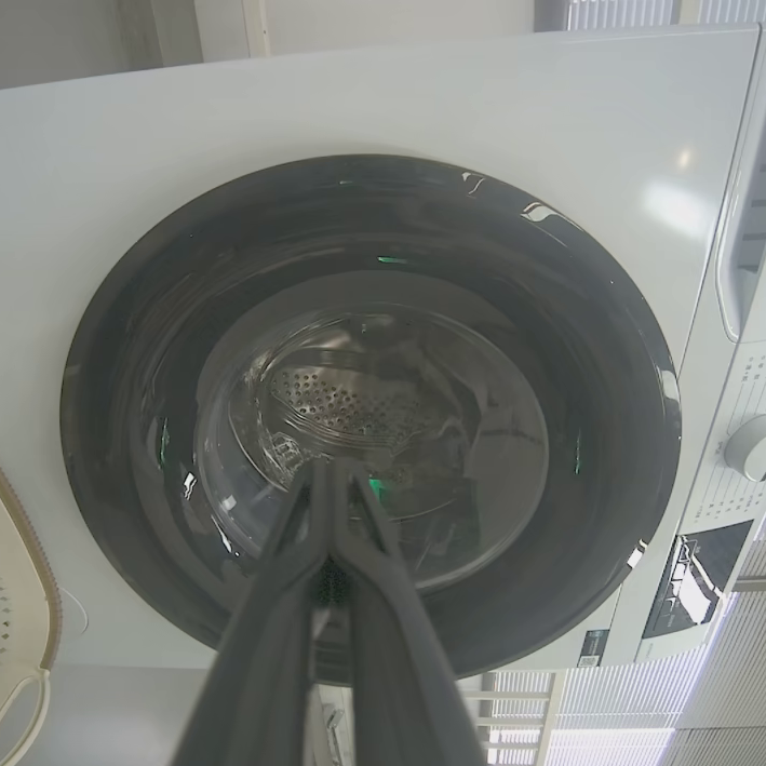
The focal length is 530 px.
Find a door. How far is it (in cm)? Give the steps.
Location: (128, 355)
Edge pixels: (63, 375), (679, 442)
Size in the image = √((679 - 63)² + (442 - 375)²) = 620 px
True size ≈ 45.5 cm
Distance from the camera = focal length · true size / size in the image = 530 · 45.5 / 620 = 38.9 cm
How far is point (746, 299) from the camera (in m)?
0.377
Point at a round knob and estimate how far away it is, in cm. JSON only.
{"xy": [762, 445], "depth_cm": 42.0}
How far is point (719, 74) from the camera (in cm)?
30.4
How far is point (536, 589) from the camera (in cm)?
47.1
